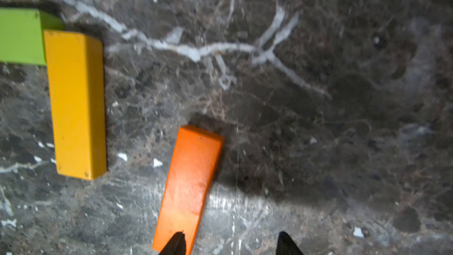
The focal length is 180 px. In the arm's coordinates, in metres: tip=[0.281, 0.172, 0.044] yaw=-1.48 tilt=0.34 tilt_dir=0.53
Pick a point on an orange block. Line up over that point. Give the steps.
Orange block: at (197, 149)
Going straight down, the gripper lands at: (237, 205)
Gap right in the image ~ -0.023 m
Gap up in the image ~ 0.041 m
Image right, in the arm's axes = (cos(yaw), sin(yaw)) = (cos(-1.48), sin(-1.48)) = (0.091, -0.996)
Image up, in the arm's axes = (-sin(yaw), cos(yaw)) = (0.996, 0.091)
Move = gap right * image right + gap up * image up = -0.023 * (0.091, -0.996) + 0.041 * (0.996, 0.091) = (0.039, 0.027) m
Goal = tip + move = (0.281, 0.172) + (0.039, 0.027) = (0.320, 0.199) m
Distance to move = sqrt(0.039**2 + 0.027**2) = 0.047 m
Lined up to begin with (within 0.02 m)? 0.047 >= 0.02, so no
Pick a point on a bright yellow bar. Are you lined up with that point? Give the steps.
Bright yellow bar: at (73, 51)
Going straight down, the gripper lands at: (237, 205)
Gap right in the image ~ -0.102 m
Gap up in the image ~ 0.098 m
Image right, in the arm's axes = (cos(yaw), sin(yaw)) = (cos(-1.48), sin(-1.48)) = (0.091, -0.996)
Image up, in the arm's axes = (-sin(yaw), cos(yaw)) = (0.996, 0.091)
Move = gap right * image right + gap up * image up = -0.102 * (0.091, -0.996) + 0.098 * (0.996, 0.091) = (0.088, 0.111) m
Goal = tip + move = (0.281, 0.172) + (0.088, 0.111) = (0.369, 0.283) m
Distance to move = sqrt(0.088**2 + 0.111**2) = 0.142 m
Lined up (within 0.02 m)? 0.142 >= 0.02, so no
